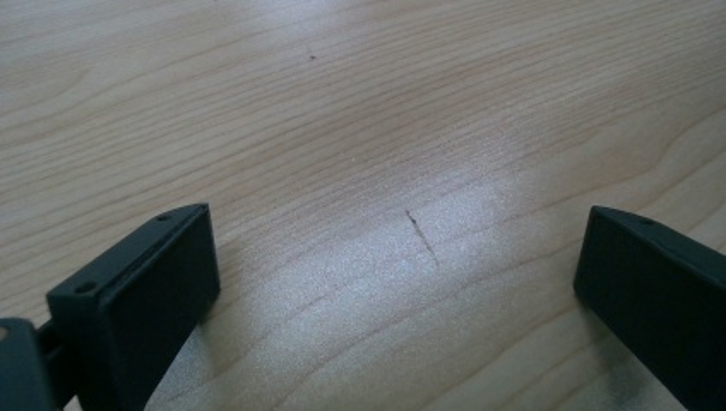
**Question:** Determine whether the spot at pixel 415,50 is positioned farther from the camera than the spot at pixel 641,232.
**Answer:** Yes.

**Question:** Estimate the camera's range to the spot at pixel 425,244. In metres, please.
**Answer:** 0.10

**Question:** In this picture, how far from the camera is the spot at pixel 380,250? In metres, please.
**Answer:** 0.10

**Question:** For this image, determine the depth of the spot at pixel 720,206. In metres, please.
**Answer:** 0.11

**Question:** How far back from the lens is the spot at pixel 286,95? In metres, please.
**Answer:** 0.13

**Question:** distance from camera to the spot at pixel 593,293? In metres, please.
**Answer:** 0.09

